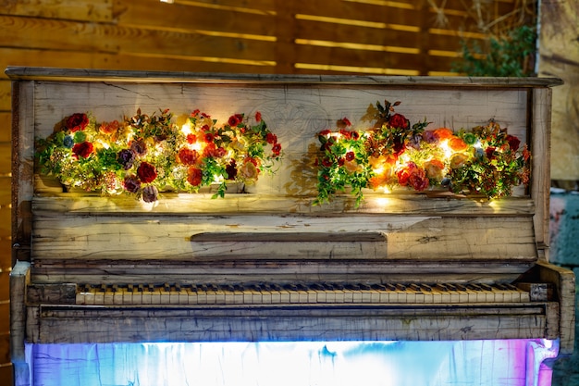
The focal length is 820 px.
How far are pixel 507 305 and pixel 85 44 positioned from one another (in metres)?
2.92

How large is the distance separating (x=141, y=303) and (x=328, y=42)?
298 cm

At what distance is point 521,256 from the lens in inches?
147

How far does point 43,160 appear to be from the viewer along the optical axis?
3.45m

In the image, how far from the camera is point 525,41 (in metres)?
5.64

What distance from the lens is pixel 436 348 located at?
3.69 metres

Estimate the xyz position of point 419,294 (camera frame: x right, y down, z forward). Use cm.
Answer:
(55, 43, 347)

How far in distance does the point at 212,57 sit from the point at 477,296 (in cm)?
261

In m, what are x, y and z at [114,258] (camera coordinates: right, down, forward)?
(-0.75, 0.28, 3.52)

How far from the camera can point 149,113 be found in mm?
3588

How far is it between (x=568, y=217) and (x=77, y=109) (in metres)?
2.98

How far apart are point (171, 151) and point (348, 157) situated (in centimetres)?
77

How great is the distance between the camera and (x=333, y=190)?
3.62 meters

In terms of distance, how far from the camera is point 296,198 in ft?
12.0

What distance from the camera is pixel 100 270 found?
11.6 feet

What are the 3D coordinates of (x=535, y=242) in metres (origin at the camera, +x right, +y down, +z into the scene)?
(1.13, 0.23, 3.77)

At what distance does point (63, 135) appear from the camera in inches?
136

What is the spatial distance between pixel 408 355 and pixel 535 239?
32.1 inches
